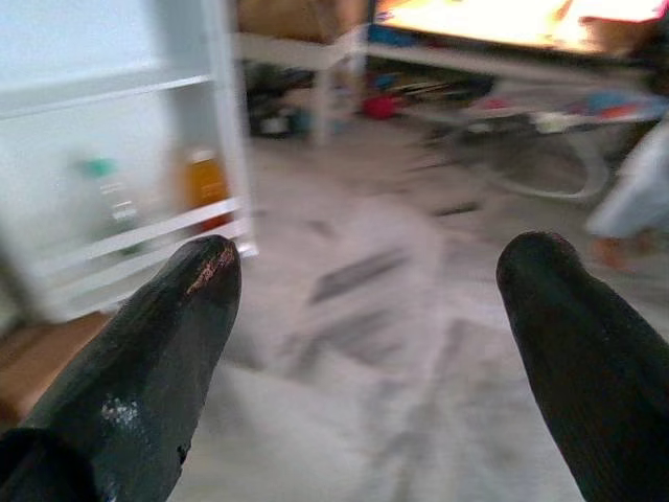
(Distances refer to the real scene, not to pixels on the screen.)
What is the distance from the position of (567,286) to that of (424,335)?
98.1 centimetres

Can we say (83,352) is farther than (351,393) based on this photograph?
No

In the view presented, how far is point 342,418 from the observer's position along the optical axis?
0.869 metres

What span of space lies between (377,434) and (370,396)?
0.257 feet

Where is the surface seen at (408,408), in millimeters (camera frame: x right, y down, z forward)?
(154, 338, 888)

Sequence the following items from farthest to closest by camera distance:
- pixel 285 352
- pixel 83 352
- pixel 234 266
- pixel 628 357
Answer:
1. pixel 285 352
2. pixel 234 266
3. pixel 83 352
4. pixel 628 357

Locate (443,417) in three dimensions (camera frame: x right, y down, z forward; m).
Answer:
(0.226, 0.354, 0.877)

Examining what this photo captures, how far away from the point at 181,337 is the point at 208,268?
0.019 meters

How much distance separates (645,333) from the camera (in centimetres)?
6.5

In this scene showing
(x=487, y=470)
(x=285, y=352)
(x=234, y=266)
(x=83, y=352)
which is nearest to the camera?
(x=83, y=352)

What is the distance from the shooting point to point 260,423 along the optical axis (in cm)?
86.0

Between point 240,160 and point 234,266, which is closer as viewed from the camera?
point 234,266

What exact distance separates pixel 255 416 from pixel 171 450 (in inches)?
34.21

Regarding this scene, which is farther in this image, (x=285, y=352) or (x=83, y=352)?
(x=285, y=352)

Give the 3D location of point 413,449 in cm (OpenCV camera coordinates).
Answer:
(15.6, 39.9, 83.6)

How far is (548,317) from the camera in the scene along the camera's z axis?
0.265 feet

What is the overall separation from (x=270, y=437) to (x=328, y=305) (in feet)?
1.160

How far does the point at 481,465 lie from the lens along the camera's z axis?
2.693 ft

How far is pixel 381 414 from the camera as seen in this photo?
2.878ft

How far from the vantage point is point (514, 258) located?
9.6cm

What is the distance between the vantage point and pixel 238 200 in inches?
33.62

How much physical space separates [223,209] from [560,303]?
816 millimetres

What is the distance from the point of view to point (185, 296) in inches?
2.82
